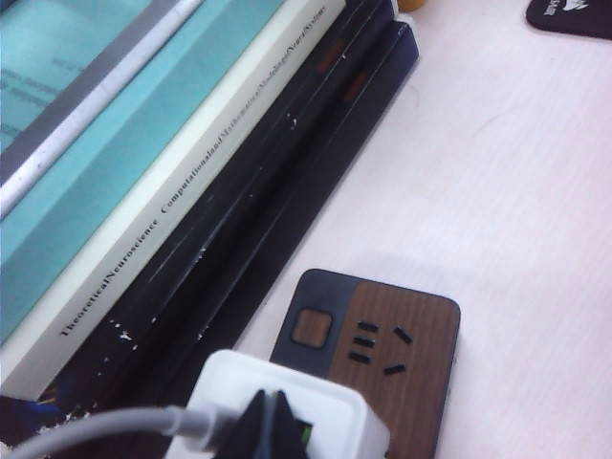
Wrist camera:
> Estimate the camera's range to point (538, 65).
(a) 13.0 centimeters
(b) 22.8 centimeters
b
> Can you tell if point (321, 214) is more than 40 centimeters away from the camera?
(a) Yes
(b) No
b
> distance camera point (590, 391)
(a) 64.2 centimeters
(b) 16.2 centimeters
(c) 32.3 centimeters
b
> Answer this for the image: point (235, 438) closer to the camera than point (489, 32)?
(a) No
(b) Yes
b
